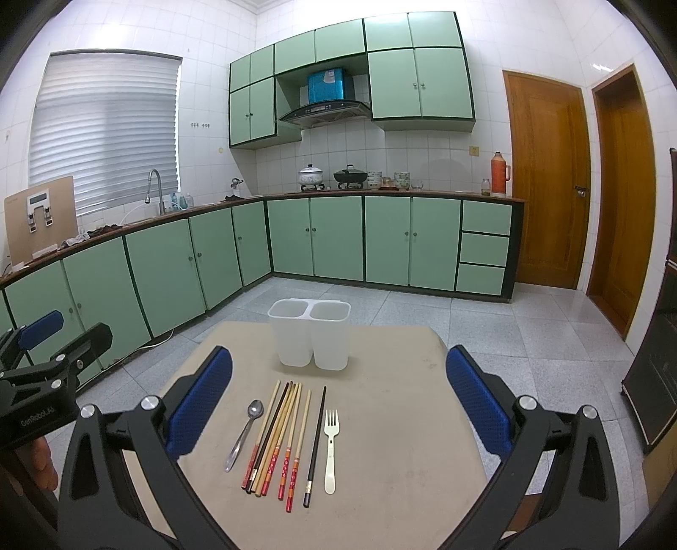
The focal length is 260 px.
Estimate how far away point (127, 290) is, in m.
1.148
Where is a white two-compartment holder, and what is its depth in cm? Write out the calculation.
Position in the image: (306, 327)
Opposite edges: (273, 332), (347, 335)
Span in the image = sqrt((347 - 273)^2 + (335 - 332)^2) = 74 px
Actual span: about 14.1 cm
Depth = focal length * actual span / span in the image = 260 * 14.1 / 74 = 49.5 cm
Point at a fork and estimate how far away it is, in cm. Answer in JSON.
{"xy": [332, 415], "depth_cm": 38.3}
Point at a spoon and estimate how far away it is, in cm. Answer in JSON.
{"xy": [254, 409], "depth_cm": 38.7}
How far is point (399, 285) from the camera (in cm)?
202.5
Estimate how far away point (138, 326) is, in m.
1.227
